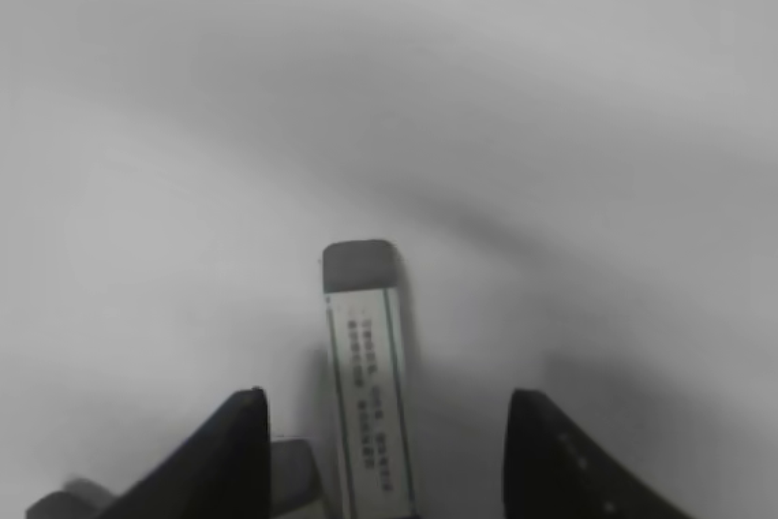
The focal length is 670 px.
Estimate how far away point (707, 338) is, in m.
0.15
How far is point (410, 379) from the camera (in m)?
0.15
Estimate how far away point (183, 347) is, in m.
0.15
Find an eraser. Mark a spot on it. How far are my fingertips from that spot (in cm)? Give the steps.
Where the fingertips would meet: at (384, 437), depth ≈ 12.0 cm
Eraser: at (371, 399), depth ≈ 14.4 cm
Ahead = object depth − fingertip depth = 14.4 − 12.0 = 2.4 cm
Right of the fingertips ≈ -0.2 cm
Down from the fingertips ≈ -0.2 cm
Total distance = √(ahead² + right² + down²) = √(2.4² + (-0.2)² + (-0.2)²) = 2.4 cm
